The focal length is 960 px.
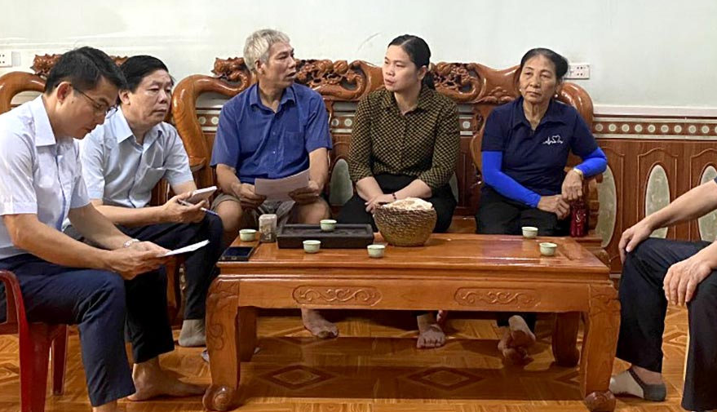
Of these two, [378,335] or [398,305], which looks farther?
[378,335]

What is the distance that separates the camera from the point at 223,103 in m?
4.47

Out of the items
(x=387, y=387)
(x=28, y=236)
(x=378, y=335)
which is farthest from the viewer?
(x=378, y=335)

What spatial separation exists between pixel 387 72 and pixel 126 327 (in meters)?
1.51

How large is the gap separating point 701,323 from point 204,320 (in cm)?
189

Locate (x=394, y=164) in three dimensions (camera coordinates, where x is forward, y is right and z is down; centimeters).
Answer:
(406, 15, -18)

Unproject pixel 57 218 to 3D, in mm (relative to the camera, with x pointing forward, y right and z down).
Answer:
(2812, -871, 35)

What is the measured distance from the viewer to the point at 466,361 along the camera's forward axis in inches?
139

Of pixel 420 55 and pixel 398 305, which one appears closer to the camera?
pixel 398 305

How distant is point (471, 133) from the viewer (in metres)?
4.41

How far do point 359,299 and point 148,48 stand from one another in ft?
6.97

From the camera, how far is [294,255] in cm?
302

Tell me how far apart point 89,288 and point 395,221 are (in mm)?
1006

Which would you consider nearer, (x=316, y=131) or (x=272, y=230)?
(x=272, y=230)

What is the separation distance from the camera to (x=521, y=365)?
11.4 feet

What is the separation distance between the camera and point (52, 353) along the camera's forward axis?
333 cm

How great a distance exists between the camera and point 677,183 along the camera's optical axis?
4.54 meters

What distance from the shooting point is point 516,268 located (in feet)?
9.52

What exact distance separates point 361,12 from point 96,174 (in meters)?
1.62

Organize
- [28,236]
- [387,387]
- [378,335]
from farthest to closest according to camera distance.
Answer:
[378,335] > [387,387] > [28,236]

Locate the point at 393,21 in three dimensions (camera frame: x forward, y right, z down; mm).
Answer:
(4456, 163, -856)

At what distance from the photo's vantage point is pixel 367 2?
445 centimetres

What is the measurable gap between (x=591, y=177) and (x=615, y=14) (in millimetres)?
985
